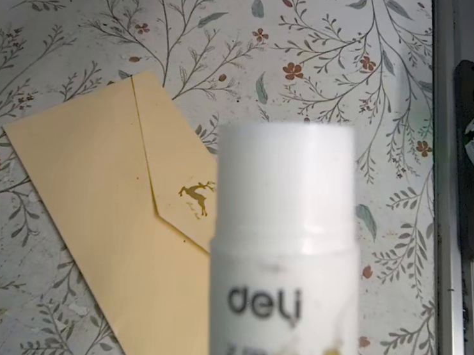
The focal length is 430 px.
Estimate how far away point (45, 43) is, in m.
0.334
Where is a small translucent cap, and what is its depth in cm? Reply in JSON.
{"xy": [284, 165], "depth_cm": 6.3}
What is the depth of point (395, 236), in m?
0.323
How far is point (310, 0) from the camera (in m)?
0.433
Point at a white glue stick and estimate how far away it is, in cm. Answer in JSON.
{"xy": [284, 250], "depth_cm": 6.1}
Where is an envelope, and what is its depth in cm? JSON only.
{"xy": [122, 170], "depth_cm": 29.4}
